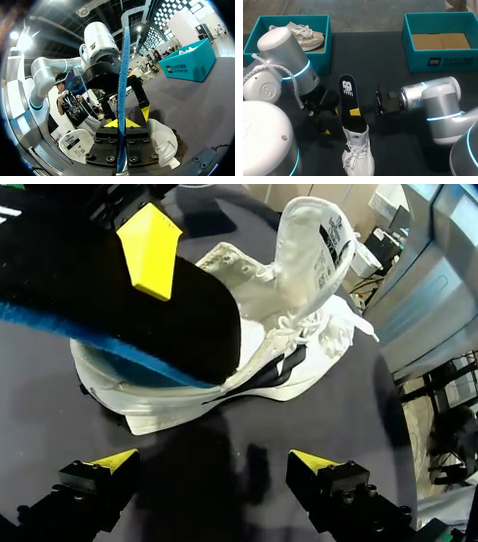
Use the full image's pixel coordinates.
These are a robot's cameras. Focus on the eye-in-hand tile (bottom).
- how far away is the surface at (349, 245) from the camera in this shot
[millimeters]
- 85 mm
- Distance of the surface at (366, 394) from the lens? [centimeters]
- 24.6 cm
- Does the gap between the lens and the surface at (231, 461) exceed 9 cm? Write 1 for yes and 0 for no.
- 1
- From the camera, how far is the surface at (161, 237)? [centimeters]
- 6.7 cm
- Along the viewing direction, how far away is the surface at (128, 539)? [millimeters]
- 122 mm
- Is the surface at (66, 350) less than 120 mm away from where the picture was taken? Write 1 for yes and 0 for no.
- 0
